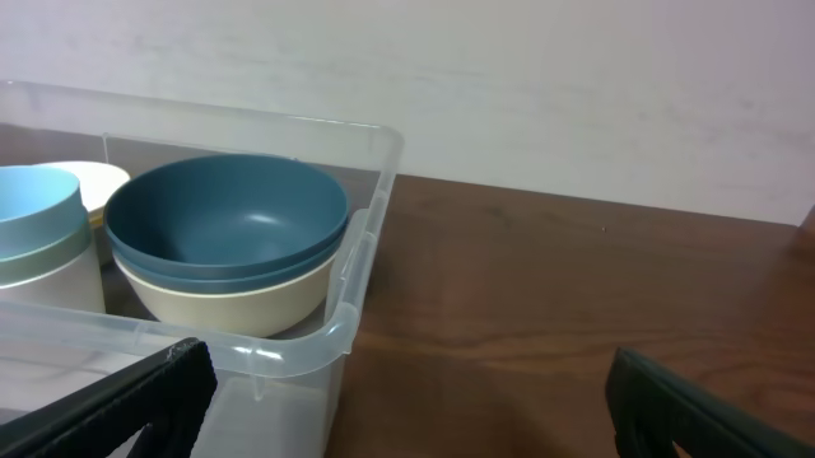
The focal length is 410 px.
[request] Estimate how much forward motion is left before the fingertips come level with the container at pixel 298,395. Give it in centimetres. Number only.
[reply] 13.7
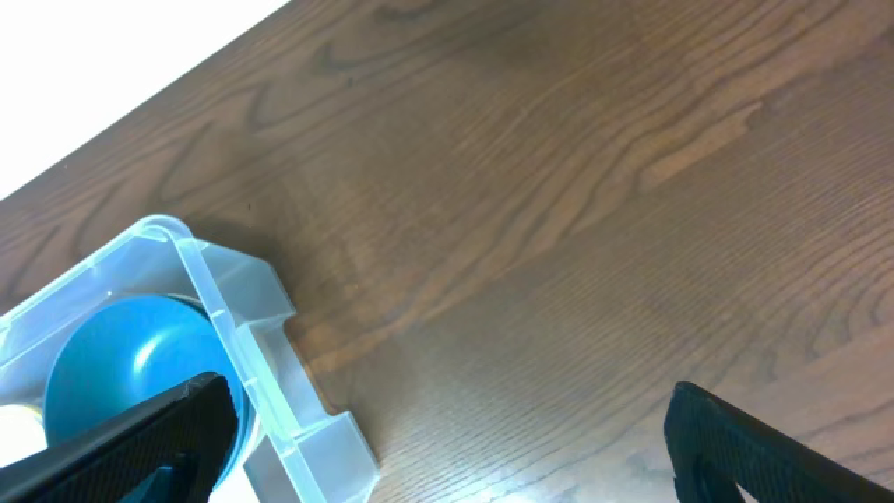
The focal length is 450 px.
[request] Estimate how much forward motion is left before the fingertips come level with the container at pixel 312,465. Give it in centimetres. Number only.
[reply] 14.2
